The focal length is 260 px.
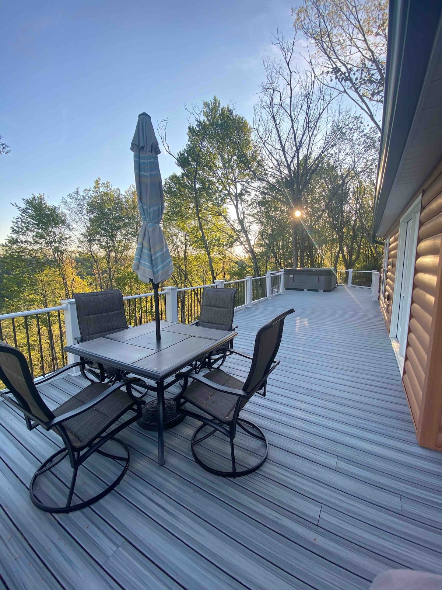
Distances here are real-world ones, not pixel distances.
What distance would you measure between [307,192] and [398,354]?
14.2 metres

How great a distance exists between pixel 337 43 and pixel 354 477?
520 inches

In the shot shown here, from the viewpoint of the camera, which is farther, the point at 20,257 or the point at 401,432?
the point at 20,257

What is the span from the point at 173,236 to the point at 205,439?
1794 centimetres

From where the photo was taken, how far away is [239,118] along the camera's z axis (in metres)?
14.2

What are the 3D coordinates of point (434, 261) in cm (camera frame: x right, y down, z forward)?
(175, -27, 210)

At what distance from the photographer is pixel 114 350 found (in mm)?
2219

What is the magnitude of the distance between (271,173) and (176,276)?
1083cm

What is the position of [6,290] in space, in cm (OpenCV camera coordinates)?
(-1310, -30, 1564)

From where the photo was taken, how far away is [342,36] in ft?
29.9

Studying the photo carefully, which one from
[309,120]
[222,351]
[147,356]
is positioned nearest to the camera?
[147,356]

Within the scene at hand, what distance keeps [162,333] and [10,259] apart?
1768 centimetres

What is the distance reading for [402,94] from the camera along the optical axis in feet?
4.42

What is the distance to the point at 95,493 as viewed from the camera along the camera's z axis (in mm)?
1635

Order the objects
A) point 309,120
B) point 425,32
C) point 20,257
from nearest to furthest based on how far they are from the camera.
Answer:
point 425,32, point 309,120, point 20,257

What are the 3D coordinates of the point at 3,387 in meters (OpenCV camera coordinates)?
(-4.96, 2.12, 5.86)

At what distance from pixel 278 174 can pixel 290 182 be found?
1.02m

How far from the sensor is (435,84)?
49.6 inches

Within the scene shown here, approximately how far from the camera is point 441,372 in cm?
192

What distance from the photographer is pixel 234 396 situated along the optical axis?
2082 mm

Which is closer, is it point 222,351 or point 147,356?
point 147,356

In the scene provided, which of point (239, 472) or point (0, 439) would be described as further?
point (0, 439)

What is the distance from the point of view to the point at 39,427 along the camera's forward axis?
2.33 metres
